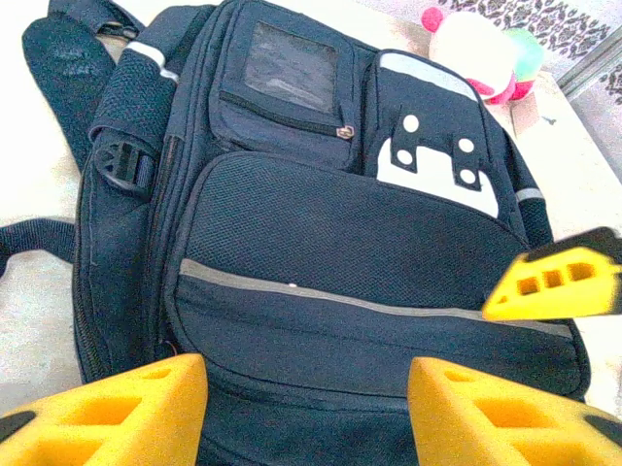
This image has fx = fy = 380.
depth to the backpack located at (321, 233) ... 244 mm
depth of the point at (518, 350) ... 231 mm
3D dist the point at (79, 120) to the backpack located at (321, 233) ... 183 mm
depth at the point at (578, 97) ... 765 mm
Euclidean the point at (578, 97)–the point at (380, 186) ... 744 mm
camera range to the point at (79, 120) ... 260 mm
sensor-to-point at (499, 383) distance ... 75 mm
